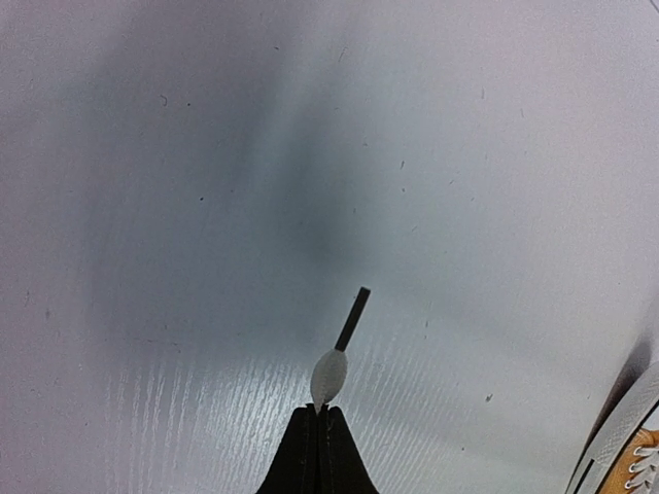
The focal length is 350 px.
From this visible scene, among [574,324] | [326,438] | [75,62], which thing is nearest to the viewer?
[326,438]

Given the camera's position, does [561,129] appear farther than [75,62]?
Yes

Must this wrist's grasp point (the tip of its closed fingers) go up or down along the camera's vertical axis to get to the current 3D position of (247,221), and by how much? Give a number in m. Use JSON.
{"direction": "up", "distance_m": 0.058}

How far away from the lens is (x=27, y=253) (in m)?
0.10

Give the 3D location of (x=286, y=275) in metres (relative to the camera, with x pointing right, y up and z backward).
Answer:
(-0.012, -0.012, -0.122)

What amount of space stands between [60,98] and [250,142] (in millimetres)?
76

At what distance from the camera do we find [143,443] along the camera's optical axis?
11.5 centimetres

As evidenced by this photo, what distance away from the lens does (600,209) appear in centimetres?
16.0

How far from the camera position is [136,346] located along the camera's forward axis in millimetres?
112

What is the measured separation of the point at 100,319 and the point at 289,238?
76mm

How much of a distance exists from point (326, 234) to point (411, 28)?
0.09 metres

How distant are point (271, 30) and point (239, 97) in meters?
0.03

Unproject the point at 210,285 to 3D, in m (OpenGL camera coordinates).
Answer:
(-0.038, -0.015, -0.116)

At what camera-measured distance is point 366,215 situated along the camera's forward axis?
127 mm

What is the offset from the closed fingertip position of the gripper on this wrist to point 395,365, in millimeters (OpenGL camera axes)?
(31, 0, -42)

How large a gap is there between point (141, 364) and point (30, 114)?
10.4cm

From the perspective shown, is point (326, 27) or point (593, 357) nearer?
point (326, 27)

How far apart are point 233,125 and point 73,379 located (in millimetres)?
115

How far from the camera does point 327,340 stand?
0.13 metres

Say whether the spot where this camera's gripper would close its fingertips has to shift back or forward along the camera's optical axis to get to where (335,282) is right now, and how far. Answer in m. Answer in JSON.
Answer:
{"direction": "forward", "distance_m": 0.033}

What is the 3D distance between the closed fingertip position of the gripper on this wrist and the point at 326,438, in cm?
2.1

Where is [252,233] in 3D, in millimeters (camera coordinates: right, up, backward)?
(-23, 3, -118)

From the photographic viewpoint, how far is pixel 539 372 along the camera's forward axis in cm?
15.9

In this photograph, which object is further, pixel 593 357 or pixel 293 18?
pixel 593 357

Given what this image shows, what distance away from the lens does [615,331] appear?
6.96 inches

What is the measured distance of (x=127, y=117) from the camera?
0.10 meters

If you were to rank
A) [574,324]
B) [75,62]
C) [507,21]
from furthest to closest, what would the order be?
[574,324] > [507,21] > [75,62]
